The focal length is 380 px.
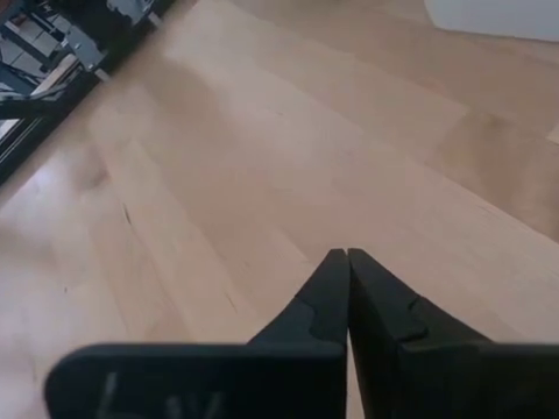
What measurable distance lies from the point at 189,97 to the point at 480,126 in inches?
11.86

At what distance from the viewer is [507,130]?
0.210m

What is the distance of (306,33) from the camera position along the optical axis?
0.358m

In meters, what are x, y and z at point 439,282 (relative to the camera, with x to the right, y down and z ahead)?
(0.085, 0.039, 0.193)

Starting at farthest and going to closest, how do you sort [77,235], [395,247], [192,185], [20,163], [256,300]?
[20,163]
[77,235]
[192,185]
[256,300]
[395,247]

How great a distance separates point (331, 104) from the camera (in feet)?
0.972

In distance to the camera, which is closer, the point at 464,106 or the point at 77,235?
the point at 464,106

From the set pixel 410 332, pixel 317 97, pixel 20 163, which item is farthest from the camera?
pixel 20 163

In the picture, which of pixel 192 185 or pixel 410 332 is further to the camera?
pixel 192 185

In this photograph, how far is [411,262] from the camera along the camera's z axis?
206 millimetres

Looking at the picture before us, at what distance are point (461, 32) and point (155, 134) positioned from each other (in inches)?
12.16

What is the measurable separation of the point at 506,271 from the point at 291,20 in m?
0.317

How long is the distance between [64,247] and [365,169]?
324 mm

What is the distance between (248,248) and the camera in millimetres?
273

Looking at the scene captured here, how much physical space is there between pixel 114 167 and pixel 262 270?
0.833 ft

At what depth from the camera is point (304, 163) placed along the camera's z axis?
0.927 feet

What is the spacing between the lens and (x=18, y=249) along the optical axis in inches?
17.89

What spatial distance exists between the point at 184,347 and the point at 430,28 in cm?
31.1

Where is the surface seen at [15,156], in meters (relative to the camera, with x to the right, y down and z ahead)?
(-0.369, -0.075, 0.558)

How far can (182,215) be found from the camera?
0.329 m

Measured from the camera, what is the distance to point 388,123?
0.258m

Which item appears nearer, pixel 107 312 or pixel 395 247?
pixel 395 247

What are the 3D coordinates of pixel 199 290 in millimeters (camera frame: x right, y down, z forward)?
(-57, 59, 280)
